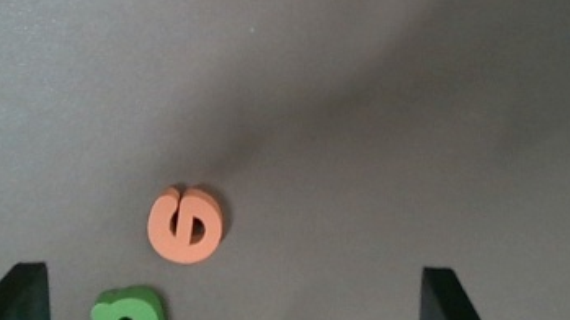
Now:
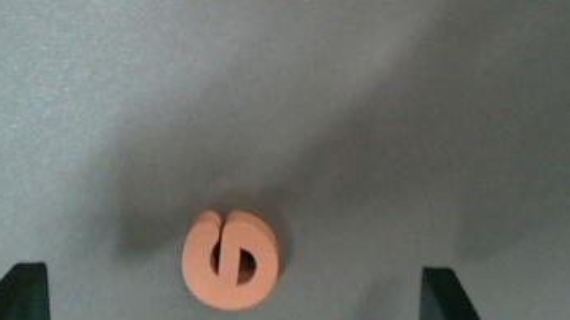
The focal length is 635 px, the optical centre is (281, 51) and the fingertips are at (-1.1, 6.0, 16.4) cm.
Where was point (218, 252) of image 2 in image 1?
[176, 218]
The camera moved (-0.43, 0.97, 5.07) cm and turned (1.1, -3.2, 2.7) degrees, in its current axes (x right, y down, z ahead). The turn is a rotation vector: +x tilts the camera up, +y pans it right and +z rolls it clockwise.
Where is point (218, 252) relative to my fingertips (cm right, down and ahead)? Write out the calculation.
In image 1: (176, 218)
Lens distortion: small
With the camera's turn undone = (176, 218) rotated by (-1.1, 3.2, -2.7) degrees = (220, 234)
Disparity in y = 234 - 252 = -18 px
Pixels from centre = 234 - 51 = 183 px
Depth = (focal length · move down - pixels from centre · move ahead) / disparity = (635 · 0.97 - 183 · 5.07) / (-18) = (615.95 - 927.81) / (-18) = -311.86 / (-18) = 17.3 cm
Right of the camera = (x - centre x) · depth / focal length = (218 - 281) · 17.3 / 635 = -1.7 cm
Down from the camera = (y - centre y) · depth / focal length = (252 - 51) · 17.3 / 635 = 5.5 cm
From the fingertips = (right, down, depth) - fingertips = (-1.7, 5.5, 17.3) - (-1.1, 6.0, 16.4) = (-0.6, -0.5, 0.9) cm
If I closed now, would that point be between the fingertips? maybe
